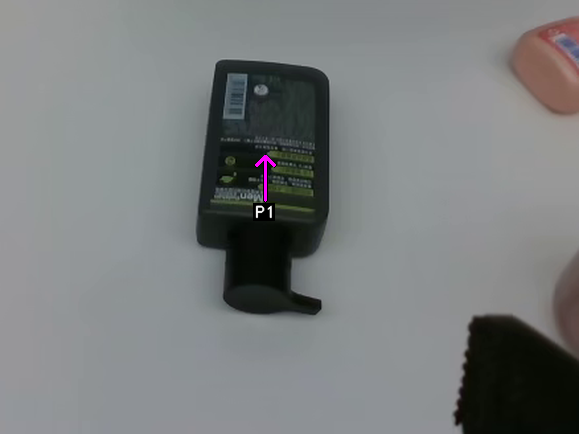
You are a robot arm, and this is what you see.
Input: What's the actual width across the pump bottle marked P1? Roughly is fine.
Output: Measured across, the pump bottle marked P1 comes to 0.06 m.
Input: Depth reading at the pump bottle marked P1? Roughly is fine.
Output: The pump bottle marked P1 has a depth from the camera of 0.40 m.
